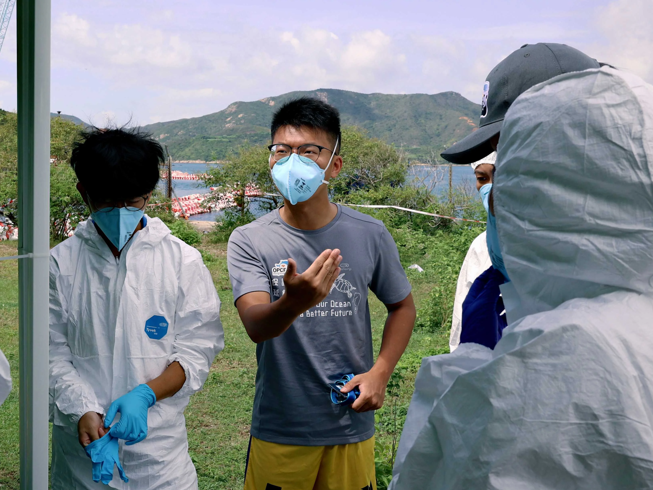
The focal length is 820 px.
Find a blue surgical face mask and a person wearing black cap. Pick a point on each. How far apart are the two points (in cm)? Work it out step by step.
Blue surgical face mask: pixel (493, 234), depth ~ 124.2 cm
Person wearing black cap: pixel (482, 145), depth ~ 135.4 cm
Difference across the image ~ 14.8 cm
Depth difference = 135.4 - 124.2 = 11.2 cm
Straight-line distance = sqrt(difference across the image**2 + depth difference**2) = sqrt(14.8**2 + 11.2**2) = 18.6 cm
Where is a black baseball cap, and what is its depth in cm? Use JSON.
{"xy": [512, 87], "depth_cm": 130.8}
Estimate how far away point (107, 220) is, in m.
1.70
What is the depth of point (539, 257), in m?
0.94
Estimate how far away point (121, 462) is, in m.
1.62
